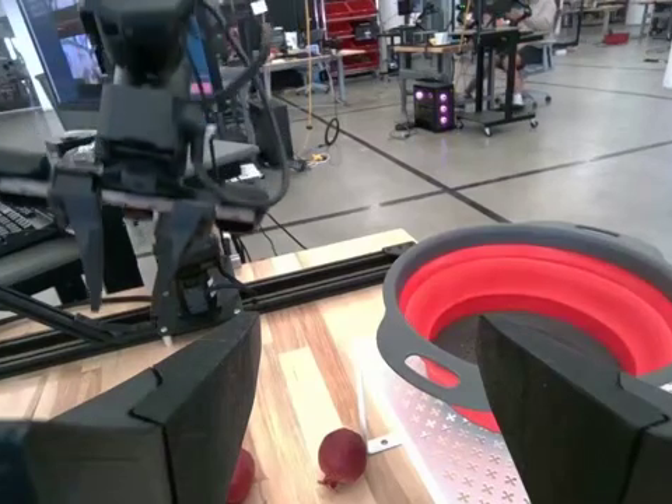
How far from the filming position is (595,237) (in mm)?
365

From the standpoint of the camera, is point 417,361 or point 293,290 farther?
point 293,290

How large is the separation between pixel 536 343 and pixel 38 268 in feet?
2.961

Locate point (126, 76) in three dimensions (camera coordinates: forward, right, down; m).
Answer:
(0.293, -0.138, -0.115)

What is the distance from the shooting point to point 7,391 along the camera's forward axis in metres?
0.599

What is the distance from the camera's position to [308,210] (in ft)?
10.866

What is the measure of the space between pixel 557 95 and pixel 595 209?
3.210 meters

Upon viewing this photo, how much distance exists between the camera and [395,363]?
261mm

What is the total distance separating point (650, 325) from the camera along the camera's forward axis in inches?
12.34

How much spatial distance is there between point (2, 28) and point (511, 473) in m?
6.686

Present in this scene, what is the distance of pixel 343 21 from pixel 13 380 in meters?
5.601

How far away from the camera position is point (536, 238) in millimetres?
389

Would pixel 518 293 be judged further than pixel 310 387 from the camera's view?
No

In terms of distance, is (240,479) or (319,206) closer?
(240,479)

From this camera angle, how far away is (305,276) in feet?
2.509

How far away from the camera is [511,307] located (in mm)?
398

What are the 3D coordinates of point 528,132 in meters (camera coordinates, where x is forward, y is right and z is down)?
(4.573, 1.930, -1.202)

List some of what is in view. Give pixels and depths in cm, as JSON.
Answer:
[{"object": "red bowl", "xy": [553, 311], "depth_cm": 38.2}]
